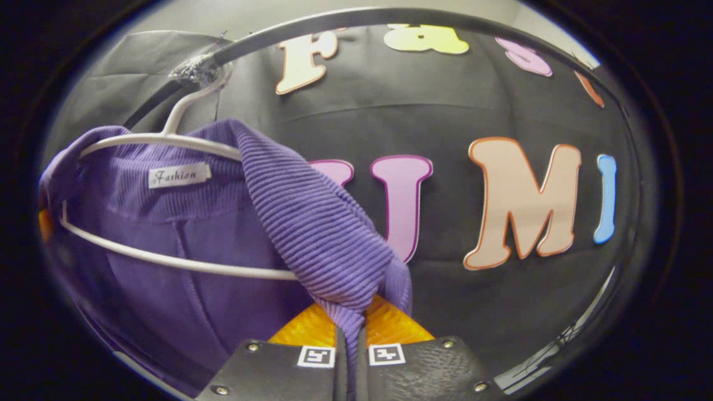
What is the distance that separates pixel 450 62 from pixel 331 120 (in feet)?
1.167

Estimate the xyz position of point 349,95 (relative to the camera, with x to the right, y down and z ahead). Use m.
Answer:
(-0.013, -0.285, 0.433)

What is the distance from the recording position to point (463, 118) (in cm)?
35.8

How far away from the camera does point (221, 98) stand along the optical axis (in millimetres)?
507

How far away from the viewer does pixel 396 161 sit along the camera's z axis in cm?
41.9

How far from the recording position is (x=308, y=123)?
46.5 centimetres

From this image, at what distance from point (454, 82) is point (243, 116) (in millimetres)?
586

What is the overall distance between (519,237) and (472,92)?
1.237 ft

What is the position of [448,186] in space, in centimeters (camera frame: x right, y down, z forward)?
(18.8, -3.3, 38.8)

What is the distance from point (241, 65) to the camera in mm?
517

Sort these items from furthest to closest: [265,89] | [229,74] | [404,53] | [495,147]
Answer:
1. [265,89]
2. [404,53]
3. [495,147]
4. [229,74]

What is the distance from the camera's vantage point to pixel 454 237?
1.281ft

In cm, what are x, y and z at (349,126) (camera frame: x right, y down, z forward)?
(-1.5, -19.3, 44.0)

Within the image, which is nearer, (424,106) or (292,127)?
(424,106)

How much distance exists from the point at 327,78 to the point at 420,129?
287 mm

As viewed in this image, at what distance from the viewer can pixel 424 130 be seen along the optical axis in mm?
391

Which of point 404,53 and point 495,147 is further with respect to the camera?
point 404,53

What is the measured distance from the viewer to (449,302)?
0.392m

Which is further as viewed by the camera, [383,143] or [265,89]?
[265,89]

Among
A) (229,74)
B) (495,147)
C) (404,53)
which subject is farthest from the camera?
(404,53)

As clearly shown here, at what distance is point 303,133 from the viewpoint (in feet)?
1.543

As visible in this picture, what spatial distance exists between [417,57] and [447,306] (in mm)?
697

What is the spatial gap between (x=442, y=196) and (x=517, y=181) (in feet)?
0.583
